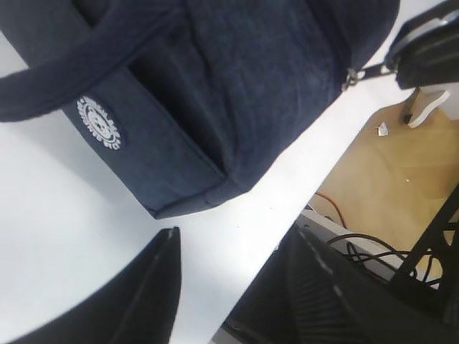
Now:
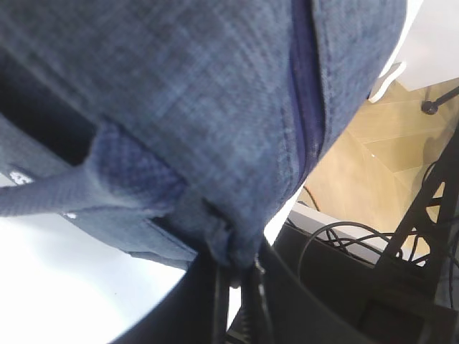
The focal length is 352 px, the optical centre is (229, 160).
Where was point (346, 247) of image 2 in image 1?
[364, 263]
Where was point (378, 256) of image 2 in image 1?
[393, 273]
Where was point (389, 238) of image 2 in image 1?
[405, 256]
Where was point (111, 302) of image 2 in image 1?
hidden
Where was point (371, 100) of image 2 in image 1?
[410, 125]
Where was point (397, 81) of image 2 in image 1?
[440, 109]
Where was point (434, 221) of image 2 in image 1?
[449, 244]
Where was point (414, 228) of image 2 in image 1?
[429, 249]
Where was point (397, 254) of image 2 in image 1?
[411, 273]
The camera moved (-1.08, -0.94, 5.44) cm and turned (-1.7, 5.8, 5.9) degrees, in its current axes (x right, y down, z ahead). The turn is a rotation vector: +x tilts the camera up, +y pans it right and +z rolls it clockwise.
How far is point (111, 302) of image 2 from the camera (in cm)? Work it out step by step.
In image 1: hidden, so can't triangulate
Depth by eye ~ 23.5 cm
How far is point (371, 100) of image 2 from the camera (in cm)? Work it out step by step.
In image 1: (410, 125)
Lens distortion: small
Corrected for the turn = (410, 125) rotated by (1.7, -5.8, -5.9) degrees = (363, 100)
Parallax in x = 363 - 371 = -8 px, too small to triangulate
Depth by eye ~ 135.1 cm
